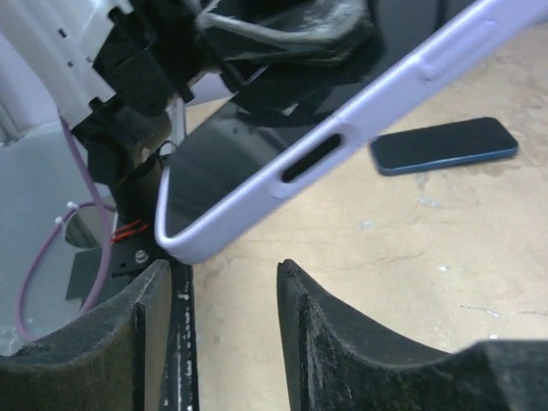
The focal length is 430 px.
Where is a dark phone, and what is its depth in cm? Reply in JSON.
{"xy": [475, 140], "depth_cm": 46.7}
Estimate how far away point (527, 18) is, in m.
0.094
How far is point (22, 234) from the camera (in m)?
0.518
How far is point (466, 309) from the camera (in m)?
0.339
